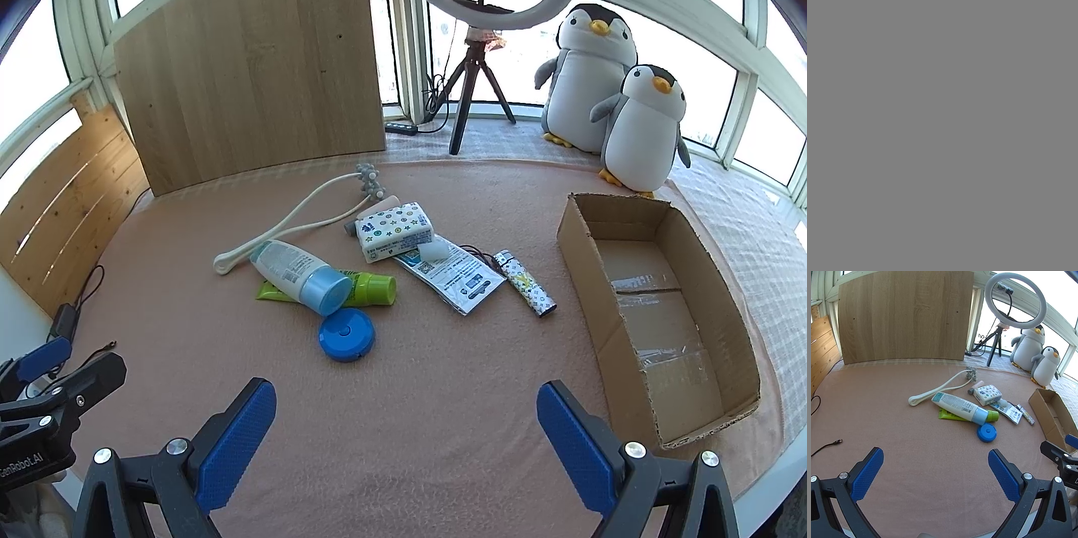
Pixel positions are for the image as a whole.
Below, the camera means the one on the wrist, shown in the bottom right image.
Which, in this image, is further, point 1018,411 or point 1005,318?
point 1005,318

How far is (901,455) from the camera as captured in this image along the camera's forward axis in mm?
236

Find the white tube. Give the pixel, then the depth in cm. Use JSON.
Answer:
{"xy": [959, 408], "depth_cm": 29.5}

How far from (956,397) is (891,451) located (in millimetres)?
198

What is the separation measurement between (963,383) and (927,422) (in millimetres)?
193

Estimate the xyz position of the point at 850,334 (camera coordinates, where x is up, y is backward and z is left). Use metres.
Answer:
(0.306, -0.362, 0.391)

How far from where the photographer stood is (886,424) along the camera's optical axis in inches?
10.94

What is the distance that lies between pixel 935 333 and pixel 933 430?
1.204ft

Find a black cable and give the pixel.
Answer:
(812, 453)

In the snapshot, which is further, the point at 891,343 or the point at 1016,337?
the point at 1016,337

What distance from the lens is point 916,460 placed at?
0.765ft

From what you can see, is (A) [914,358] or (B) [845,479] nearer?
(B) [845,479]

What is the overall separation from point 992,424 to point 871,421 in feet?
1.02

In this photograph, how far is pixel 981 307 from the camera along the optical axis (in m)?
0.45

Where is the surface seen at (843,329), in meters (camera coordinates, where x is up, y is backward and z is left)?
(0.334, -0.337, 0.419)

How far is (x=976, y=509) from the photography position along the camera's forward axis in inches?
6.92

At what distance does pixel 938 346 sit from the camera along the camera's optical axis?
470 mm

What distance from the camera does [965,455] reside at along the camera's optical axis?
0.26 m

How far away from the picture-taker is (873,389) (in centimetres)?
34.9
